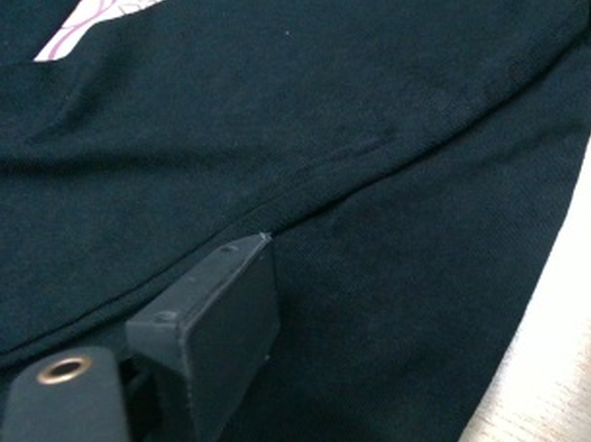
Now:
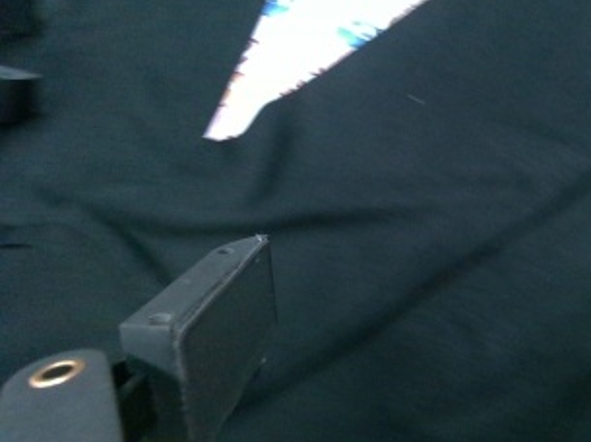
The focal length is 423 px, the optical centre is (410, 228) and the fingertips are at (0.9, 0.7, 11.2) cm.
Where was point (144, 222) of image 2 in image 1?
out of view
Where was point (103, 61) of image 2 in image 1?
out of view
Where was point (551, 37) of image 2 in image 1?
out of view
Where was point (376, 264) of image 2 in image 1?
[189, 216]
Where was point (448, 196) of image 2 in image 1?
[294, 142]
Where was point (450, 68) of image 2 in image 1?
[332, 0]
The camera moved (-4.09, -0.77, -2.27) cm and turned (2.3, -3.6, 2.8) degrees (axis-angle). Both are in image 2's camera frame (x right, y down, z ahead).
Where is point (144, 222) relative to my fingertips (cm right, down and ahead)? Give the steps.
In image 1: out of view, so can't triangulate
Estimated depth ≈ 15.4 cm
Right of the camera = (x − centre x) × depth / focal length = (144 − 410) × 15.4 / 423 = -9.7 cm
Down from the camera = (y − centre y) × depth / focal length = (222 − 228) × 15.4 / 423 = -0.2 cm
From the fingertips = (right, down, depth) − fingertips = (-9.7, -0.2, 15.4) − (0.9, 0.7, 11.2) = (-10.6, -0.9, 4.2) cm
Is that point where the fingertips would close? no
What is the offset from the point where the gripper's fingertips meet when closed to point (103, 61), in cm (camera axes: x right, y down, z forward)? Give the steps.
In image 1: out of view, so can't triangulate
Estimated depth ≈ 21.4 cm
Right of the camera ≈ -15.7 cm
Down from the camera ≈ -8.6 cm
From the fingertips = (right, down, depth) − fingertips = (-15.7, -8.6, 21.4) − (0.9, 0.7, 11.2) = (-16.6, -9.3, 10.2) cm
Is that point where the fingertips would close? no
